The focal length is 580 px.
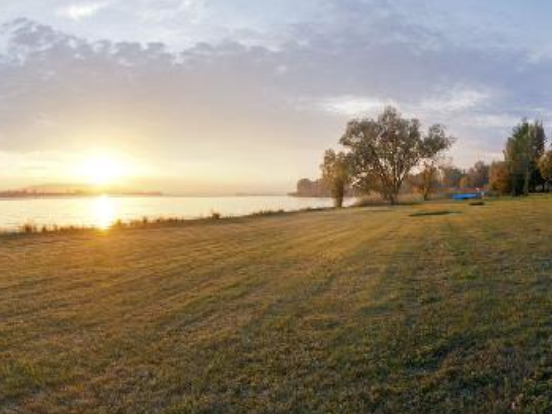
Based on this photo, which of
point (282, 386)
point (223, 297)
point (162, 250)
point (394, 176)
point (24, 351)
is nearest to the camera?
point (282, 386)

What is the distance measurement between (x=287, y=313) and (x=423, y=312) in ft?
6.17

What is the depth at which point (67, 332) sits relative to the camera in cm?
813

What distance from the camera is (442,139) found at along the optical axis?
6323 cm

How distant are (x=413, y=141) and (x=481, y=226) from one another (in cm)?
4571

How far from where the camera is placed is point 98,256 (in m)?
17.2

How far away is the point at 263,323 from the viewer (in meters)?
8.24

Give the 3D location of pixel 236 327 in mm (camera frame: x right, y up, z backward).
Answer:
(-567, -1686, -8052)

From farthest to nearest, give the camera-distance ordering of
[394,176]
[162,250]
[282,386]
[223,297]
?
[394,176] > [162,250] > [223,297] > [282,386]

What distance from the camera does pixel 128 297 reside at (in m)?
10.6

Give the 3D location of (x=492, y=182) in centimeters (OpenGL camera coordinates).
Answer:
(2181, 249, -6355)

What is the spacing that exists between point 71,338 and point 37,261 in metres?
9.50

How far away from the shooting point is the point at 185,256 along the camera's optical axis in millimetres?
16250

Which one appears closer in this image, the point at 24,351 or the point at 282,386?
the point at 282,386

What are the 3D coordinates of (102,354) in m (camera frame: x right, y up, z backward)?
(-2.21, -1.88, -7.10)

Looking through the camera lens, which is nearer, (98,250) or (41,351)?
(41,351)

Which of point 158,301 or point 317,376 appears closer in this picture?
point 317,376

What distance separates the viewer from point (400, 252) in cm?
1342

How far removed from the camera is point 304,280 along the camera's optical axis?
36.6 feet

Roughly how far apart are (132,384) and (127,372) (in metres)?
0.41

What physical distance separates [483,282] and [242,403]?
5.25 m

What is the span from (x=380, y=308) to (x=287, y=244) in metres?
9.94

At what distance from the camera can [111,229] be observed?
31.6m
